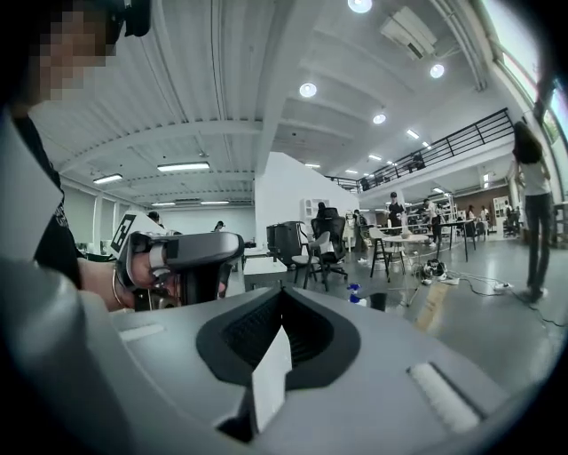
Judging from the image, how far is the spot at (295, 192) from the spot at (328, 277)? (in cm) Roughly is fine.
Approximately 279 centimeters
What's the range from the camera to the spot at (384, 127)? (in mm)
Approximately 4465 millimeters
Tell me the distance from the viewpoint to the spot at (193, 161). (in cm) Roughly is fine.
Approximately 261 centimeters
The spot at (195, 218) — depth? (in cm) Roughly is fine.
Approximately 466 centimeters
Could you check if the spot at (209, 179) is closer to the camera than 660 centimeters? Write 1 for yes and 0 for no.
1
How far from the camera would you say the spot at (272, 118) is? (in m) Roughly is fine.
Approximately 1.55 meters
